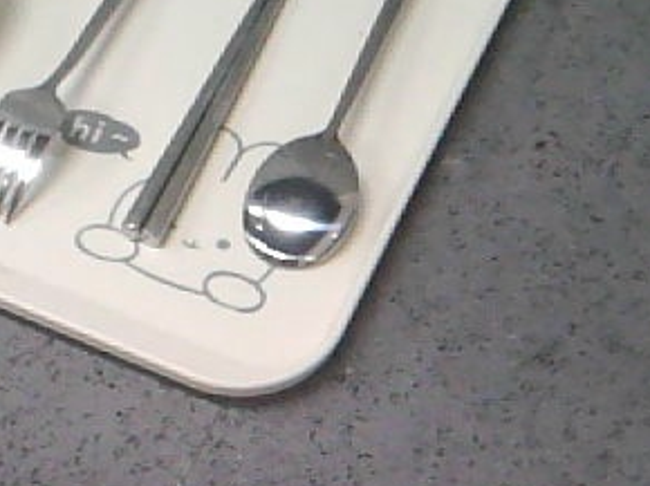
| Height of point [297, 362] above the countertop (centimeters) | 0 |
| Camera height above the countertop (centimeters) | 29 |
